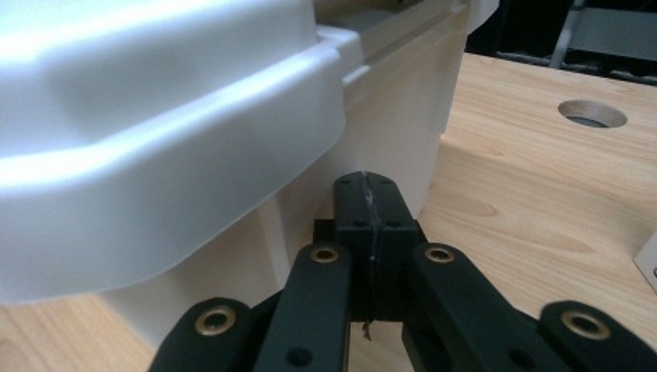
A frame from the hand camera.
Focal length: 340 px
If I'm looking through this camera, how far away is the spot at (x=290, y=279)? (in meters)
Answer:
Its depth is about 0.063 m.
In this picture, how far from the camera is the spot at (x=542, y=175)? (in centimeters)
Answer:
Its depth is about 23.2 cm.
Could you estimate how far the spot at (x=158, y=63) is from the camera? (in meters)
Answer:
Estimated at 0.047 m.
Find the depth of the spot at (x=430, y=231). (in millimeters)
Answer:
Around 199 mm.
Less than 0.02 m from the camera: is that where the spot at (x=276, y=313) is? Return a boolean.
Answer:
false
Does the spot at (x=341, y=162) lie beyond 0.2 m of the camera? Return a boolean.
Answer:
false
